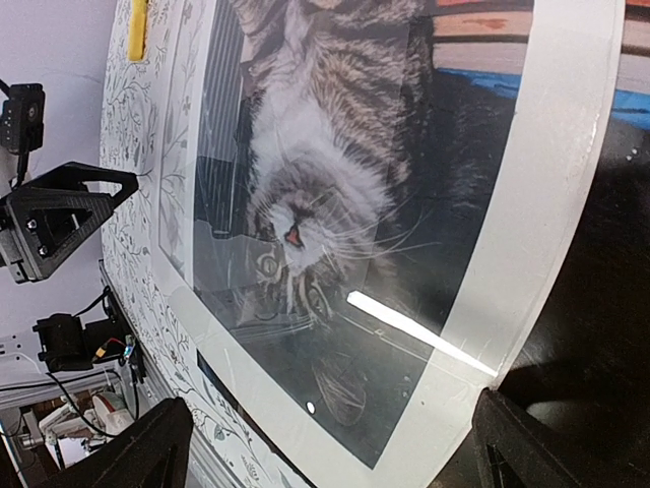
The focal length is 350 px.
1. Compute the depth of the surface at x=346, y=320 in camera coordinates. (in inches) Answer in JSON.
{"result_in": 5.2}
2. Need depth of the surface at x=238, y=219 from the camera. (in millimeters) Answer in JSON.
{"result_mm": 181}
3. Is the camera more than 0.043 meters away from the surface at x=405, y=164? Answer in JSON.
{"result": true}
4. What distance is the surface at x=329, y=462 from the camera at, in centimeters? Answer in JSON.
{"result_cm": 15.5}
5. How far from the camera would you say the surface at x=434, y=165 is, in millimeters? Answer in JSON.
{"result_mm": 99}
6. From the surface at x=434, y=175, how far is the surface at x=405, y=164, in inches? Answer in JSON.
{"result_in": 0.4}
